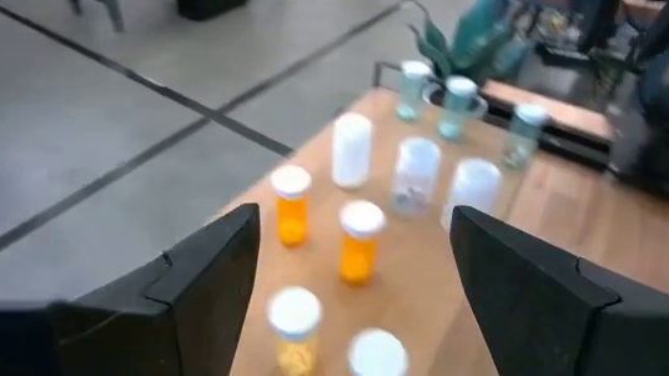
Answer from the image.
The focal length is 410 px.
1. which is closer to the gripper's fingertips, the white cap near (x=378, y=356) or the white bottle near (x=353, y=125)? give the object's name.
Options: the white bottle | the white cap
the white cap
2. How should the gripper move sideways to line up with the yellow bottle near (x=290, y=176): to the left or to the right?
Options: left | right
left
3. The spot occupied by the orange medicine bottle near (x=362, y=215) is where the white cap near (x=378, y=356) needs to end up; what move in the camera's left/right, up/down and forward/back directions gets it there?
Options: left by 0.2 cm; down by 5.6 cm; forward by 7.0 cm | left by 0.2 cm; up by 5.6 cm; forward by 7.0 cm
left by 0.2 cm; up by 5.6 cm; forward by 7.0 cm
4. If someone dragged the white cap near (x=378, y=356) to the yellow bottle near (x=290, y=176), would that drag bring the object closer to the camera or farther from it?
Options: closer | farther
farther
